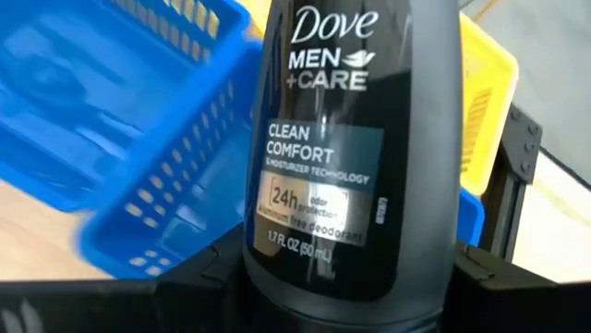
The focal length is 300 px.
Q1. What's the depth of the spot at pixel 288,78 in this frame?
[1] 5.4 in [2] 3.7 in [3] 2.5 in [4] 1.7 in
A1. [3] 2.5 in

Q2. What's the camera depth reading for the dark deodorant bottle at 355,149?
[1] 2.3 in [2] 4.4 in
A2. [1] 2.3 in

Q3. How far do you reckon the dark deodorant bottle at 355,149 is from the spot at pixel 206,40?
[1] 5.3 in [2] 2.6 in [3] 3.7 in
A3. [1] 5.3 in

Q4. How far is the spot at pixel 576,143 beyond the spot at pixel 37,125 as seen from the camera?
[1] 31.5 in [2] 61.0 in [3] 118.2 in
A4. [2] 61.0 in

Q5. How far do you reckon the spot at pixel 302,275 is from the spot at pixel 37,125?
[1] 3.1 in [2] 6.6 in
A5. [2] 6.6 in

